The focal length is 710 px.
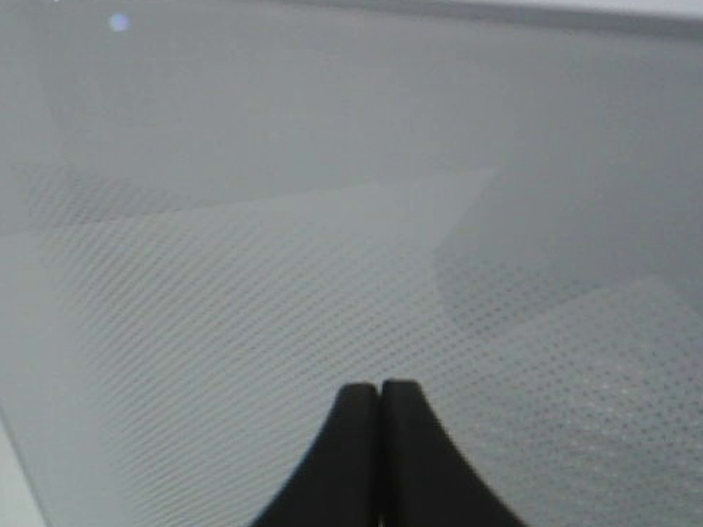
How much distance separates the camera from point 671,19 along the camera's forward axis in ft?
0.309

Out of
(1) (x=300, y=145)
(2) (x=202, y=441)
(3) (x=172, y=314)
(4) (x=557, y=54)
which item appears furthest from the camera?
(2) (x=202, y=441)

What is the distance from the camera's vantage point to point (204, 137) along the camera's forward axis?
0.460 ft

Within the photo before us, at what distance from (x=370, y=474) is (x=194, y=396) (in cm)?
10.2

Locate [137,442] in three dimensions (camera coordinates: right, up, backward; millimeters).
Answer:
(-61, -51, -208)

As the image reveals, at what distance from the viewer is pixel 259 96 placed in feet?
0.426

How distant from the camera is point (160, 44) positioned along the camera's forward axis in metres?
0.134

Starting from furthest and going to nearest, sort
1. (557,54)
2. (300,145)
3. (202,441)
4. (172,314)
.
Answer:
(202,441)
(172,314)
(300,145)
(557,54)

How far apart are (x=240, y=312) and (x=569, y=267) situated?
2.94 inches

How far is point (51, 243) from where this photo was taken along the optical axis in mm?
178

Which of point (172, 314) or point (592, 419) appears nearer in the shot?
point (592, 419)

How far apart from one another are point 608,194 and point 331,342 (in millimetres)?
66

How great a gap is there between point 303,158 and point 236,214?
0.90 inches

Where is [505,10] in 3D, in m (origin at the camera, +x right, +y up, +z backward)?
(0.022, 0.037, -0.103)

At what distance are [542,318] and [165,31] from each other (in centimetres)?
8.6

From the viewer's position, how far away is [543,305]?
124mm

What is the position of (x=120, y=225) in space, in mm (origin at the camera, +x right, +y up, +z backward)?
(-52, 8, -164)

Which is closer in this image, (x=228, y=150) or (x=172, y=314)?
(x=228, y=150)

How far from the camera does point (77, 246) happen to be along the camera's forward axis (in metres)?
0.174

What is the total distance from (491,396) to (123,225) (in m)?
0.089

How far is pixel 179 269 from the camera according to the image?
162mm

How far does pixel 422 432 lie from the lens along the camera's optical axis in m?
0.098

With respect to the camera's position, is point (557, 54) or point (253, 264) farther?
point (253, 264)
